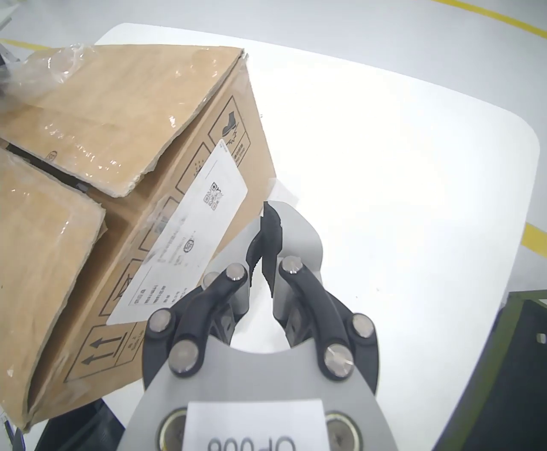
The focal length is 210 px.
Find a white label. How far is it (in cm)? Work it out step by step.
Location: (172, 270)
Opposite edges: (140, 321), (236, 166)
Size in the image = √((236 - 140)² + (321 - 166)²) = 182 px
Real size ≈ 12.9 cm
Distance from the camera = focal length × real size / size in the image = 210 × 12.9 / 182 = 14.9 cm
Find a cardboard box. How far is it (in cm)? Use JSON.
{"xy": [152, 110], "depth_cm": 12.1}
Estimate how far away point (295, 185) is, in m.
0.269
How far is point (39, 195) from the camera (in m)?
0.120
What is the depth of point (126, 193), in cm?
9.8
